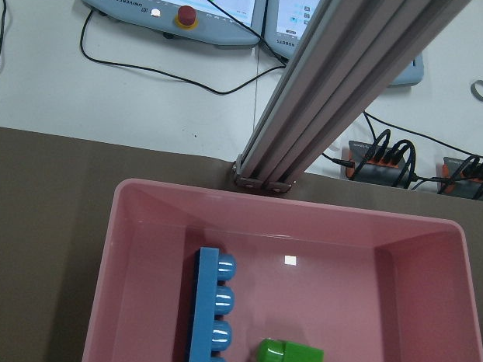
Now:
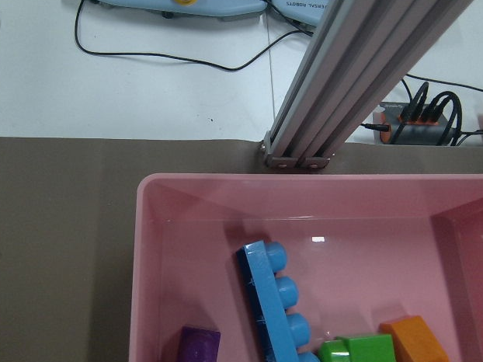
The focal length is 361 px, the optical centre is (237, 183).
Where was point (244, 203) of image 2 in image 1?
[208, 215]
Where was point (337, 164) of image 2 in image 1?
[298, 191]
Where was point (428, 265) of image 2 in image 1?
[365, 290]
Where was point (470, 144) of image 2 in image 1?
[427, 189]
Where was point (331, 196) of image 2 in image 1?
[285, 218]
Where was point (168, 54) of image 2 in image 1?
[164, 71]
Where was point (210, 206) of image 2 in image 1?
[178, 213]
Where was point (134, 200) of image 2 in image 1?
[112, 200]
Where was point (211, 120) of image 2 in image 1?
[195, 136]
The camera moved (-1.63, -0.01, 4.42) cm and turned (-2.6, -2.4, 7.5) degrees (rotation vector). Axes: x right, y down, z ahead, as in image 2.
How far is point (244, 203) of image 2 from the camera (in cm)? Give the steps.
In image 1: (208, 215)
Lens distortion: small
With the camera's turn undone = (208, 215) rotated by (2.6, 2.4, -7.5) degrees = (227, 201)
Disparity in x = 227 - 244 = -17 px
Pixels from centre = 227 - 237 = -10 px
Depth = (focal length * move right - pixels from centre * move ahead) / disparity = (361 * (-1.63) - (-10) * 4.42) / (-17) = (-588.43 - (-44.2)) / (-17) = -544.23 / (-17) = 32.0 cm
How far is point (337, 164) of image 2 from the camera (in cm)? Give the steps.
In image 1: (298, 191)
Lens distortion: small
With the camera's turn undone = (298, 191) rotated by (2.6, 2.4, -7.5) degrees = (313, 166)
Disparity in x = 313 - 337 = -24 px
Pixels from centre = 313 - 237 = 76 px
Depth = (focal length * move right - pixels from centre * move ahead) / disparity = (361 * (-1.63) - 76 * 4.42) / (-24) = (-588.43 - 335.92) / (-24) = -924.35 / (-24) = 38.5 cm
